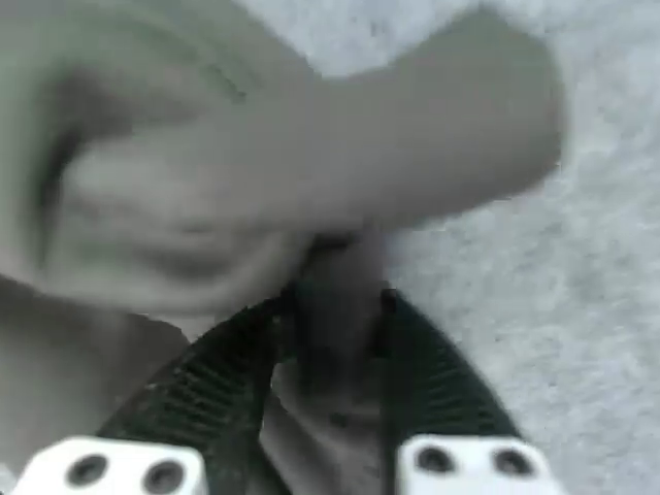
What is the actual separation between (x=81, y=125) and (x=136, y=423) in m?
0.065

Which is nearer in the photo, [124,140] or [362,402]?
[124,140]

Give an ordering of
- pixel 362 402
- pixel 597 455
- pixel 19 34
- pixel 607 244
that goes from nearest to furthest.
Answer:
1. pixel 19 34
2. pixel 607 244
3. pixel 362 402
4. pixel 597 455

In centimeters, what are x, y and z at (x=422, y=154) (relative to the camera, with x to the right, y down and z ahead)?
(2.0, -1.8, 9.4)

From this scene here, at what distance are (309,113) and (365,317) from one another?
0.060 meters

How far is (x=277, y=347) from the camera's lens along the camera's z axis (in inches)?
4.86

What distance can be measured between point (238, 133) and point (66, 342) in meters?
0.083

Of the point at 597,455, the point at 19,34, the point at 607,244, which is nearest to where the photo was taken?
the point at 19,34

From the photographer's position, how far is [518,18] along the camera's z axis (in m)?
0.091

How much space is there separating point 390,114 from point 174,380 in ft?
0.226

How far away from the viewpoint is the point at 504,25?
0.091 metres

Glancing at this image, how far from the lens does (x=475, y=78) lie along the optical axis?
91 mm

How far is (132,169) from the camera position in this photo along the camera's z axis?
0.339 feet

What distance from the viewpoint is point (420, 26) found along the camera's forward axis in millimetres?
92

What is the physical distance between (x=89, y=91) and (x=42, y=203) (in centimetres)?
3.1

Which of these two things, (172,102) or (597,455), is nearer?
(172,102)

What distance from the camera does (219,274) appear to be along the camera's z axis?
122mm

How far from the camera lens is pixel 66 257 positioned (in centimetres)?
11.8

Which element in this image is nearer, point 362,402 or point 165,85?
point 165,85

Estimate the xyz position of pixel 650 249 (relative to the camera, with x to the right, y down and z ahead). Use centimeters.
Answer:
(8.3, 0.2, 11.9)

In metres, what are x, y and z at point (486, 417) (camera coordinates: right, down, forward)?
(0.030, 0.033, 0.088)

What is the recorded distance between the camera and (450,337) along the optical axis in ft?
0.463

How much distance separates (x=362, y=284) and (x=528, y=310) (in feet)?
0.160
